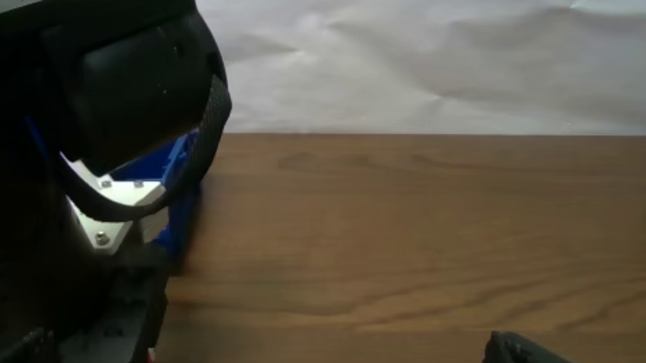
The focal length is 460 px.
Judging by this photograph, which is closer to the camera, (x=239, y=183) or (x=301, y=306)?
(x=301, y=306)

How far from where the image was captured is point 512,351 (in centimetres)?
9.3

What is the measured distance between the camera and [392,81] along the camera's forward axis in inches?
22.96

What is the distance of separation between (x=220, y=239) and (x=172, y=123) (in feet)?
0.849

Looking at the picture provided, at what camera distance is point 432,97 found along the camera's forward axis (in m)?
0.599

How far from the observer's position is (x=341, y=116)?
1.971 ft

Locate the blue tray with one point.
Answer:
(176, 224)

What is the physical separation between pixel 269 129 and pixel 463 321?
35.8 centimetres

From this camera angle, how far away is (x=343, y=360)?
29.9 cm

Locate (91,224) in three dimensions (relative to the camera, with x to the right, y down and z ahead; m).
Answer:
(-0.117, 0.021, 0.220)

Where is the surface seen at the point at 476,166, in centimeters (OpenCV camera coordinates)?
(17.8, -1.7, 55.9)

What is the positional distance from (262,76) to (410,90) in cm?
18.6

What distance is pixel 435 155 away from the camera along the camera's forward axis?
57.9 centimetres

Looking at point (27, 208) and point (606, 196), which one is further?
point (606, 196)

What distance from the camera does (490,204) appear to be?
1.589ft

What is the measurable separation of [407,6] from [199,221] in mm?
340

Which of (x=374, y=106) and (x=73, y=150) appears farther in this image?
(x=374, y=106)

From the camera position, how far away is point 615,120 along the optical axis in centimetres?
64.2
